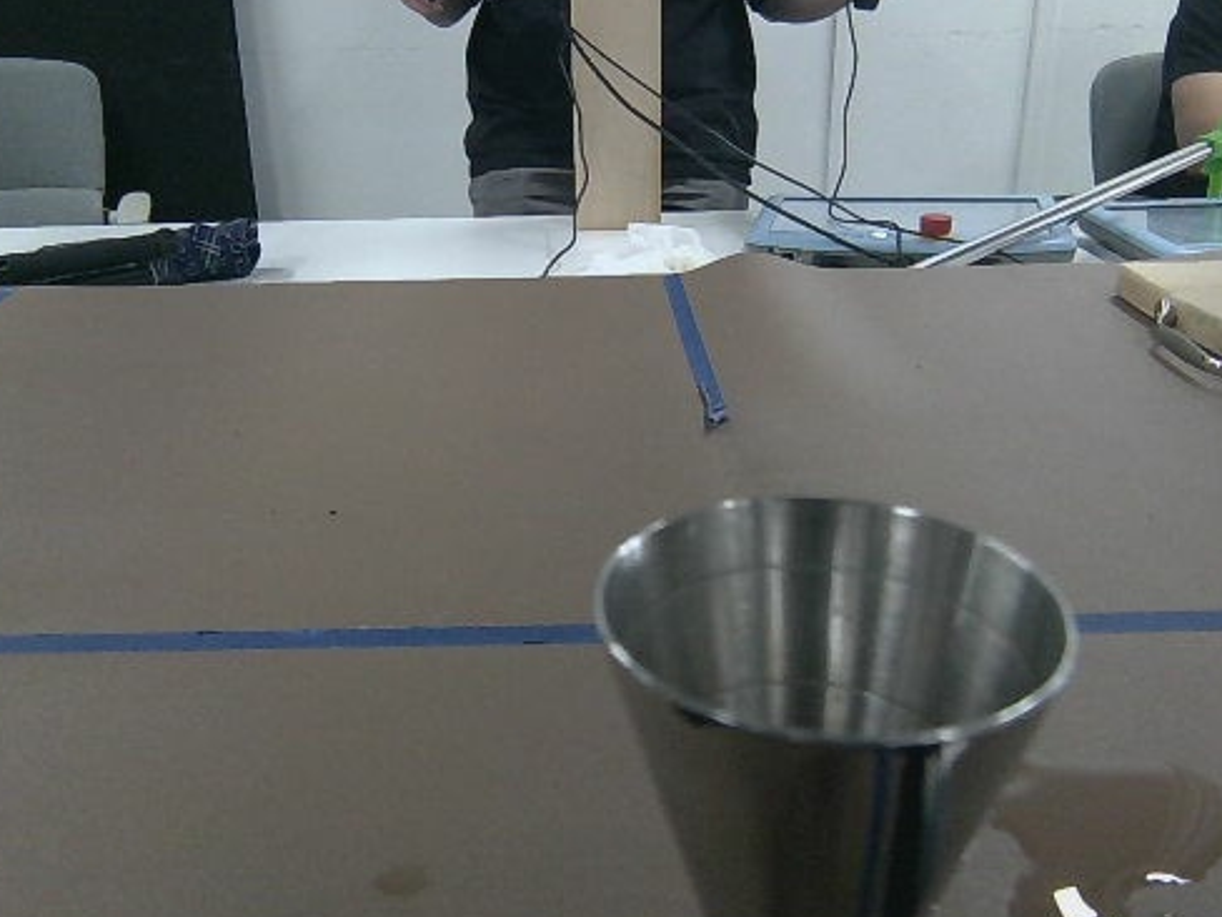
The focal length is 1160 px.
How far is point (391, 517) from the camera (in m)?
0.410
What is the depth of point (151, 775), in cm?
28.2
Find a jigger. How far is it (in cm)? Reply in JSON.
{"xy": [845, 667], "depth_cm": 14.2}
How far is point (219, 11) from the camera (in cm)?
225.8
